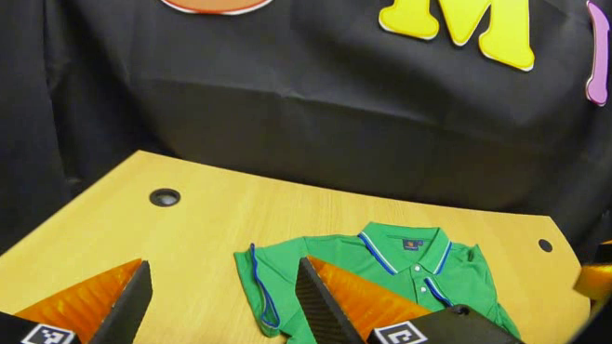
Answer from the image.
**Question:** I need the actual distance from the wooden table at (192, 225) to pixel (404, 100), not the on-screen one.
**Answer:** 41.9 centimeters

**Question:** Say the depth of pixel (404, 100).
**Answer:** 49.7 centimeters

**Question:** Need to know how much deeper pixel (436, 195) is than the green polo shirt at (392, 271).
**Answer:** 20.6 centimeters

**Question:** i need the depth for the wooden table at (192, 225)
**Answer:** 40.3 centimeters

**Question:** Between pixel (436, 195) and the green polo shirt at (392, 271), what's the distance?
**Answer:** 27.6 centimeters

